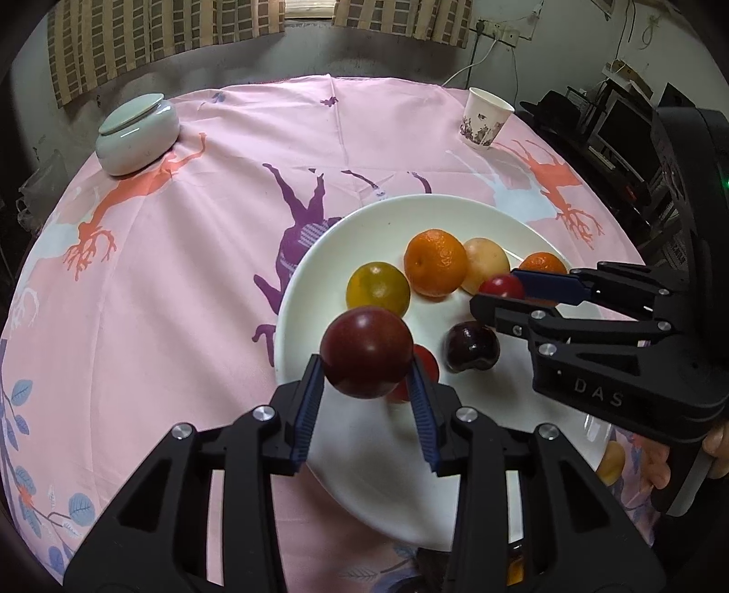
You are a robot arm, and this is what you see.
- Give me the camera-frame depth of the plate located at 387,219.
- approximately 20.6 cm
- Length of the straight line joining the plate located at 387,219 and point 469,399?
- approximately 14.0 cm
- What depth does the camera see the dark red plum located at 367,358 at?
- approximately 9.6 cm
